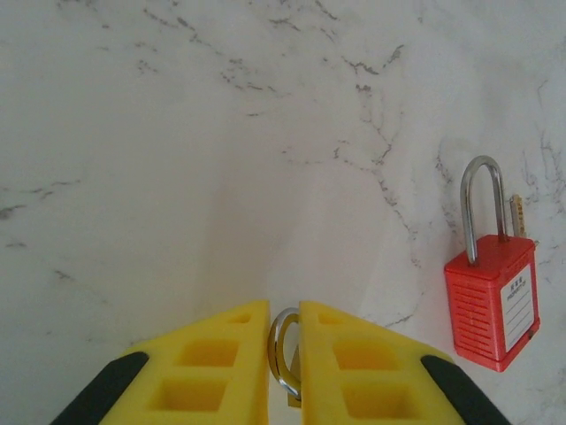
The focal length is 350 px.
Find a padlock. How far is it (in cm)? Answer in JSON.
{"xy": [492, 278], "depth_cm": 13.2}
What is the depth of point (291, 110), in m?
0.099
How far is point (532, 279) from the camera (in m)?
0.151
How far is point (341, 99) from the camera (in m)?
0.109
